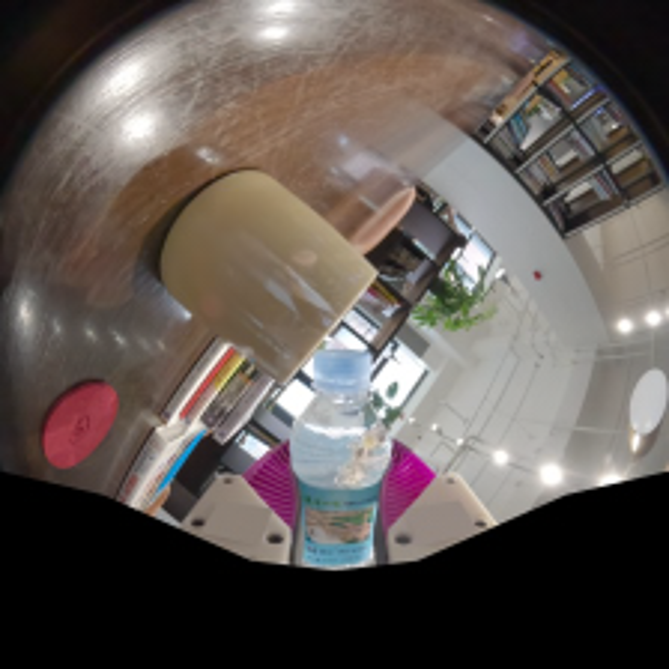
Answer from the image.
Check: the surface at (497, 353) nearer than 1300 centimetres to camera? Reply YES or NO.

YES

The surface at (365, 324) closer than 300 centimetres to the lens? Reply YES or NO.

NO

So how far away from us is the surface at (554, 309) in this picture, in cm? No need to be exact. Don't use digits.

Two hundred sixty-eight centimetres

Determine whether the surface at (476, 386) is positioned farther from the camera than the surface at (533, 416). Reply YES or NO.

YES

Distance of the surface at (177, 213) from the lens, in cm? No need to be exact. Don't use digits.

Nine centimetres

